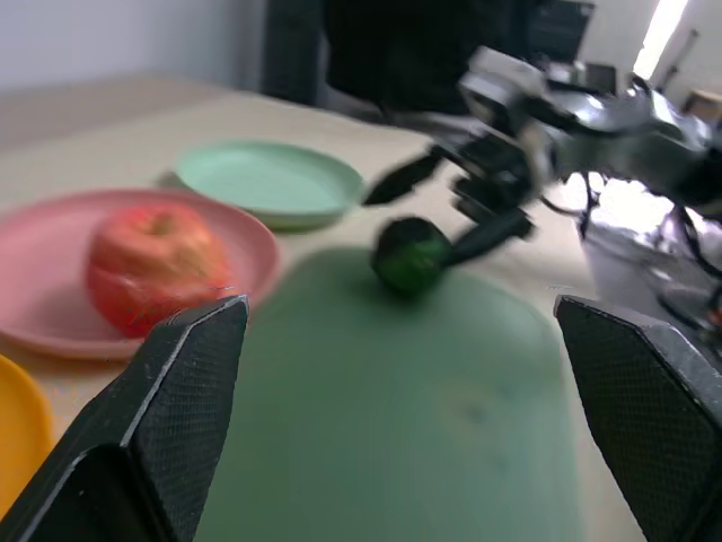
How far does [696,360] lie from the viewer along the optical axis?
0.221 ft

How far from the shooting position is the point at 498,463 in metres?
0.23

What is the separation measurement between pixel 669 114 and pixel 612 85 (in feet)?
0.17

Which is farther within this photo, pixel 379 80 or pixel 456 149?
pixel 379 80

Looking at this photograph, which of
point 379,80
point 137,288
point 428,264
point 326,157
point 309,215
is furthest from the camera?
point 379,80

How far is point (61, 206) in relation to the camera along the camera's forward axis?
1.075 ft

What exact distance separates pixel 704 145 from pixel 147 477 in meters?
0.43

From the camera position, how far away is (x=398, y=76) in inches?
34.45

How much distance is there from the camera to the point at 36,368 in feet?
0.74

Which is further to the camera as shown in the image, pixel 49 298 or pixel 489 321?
pixel 489 321

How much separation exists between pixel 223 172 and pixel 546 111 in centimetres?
32.7

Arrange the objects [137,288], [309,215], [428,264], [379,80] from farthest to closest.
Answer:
[379,80], [309,215], [428,264], [137,288]

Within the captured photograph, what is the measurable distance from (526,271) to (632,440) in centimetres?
35.5

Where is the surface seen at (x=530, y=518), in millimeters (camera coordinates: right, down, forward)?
(77, 112, 202)

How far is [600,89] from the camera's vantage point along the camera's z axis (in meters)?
0.33

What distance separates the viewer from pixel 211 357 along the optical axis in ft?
0.27

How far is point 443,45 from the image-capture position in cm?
84.1

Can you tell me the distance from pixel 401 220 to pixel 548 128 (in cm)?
12.1

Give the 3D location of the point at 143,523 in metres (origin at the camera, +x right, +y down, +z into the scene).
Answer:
(-0.030, 0.034, 0.061)

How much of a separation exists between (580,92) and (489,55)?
2.81 inches

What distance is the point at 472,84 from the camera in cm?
32.1

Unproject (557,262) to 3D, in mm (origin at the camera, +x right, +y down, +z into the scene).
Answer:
(195, -11, 442)

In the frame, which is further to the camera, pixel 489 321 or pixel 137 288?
pixel 489 321
